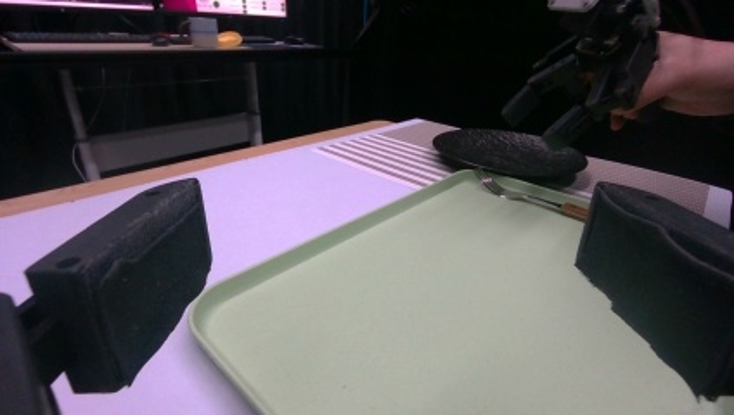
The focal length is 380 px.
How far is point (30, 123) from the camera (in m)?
1.348
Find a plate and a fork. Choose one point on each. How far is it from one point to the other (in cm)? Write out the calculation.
Plate: at (513, 153), depth ≈ 55.3 cm
Fork: at (570, 210), depth ≈ 39.7 cm
Offset in the image plane ≈ 8.3 cm
Depth offset = 55.3 − 39.7 = 15.6 cm
Straight-line distance = √(offset in the image plane² + depth offset²) = √(8.3² + 15.6²) = 17.7 cm
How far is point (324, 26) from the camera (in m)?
1.800
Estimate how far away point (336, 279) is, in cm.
28.2
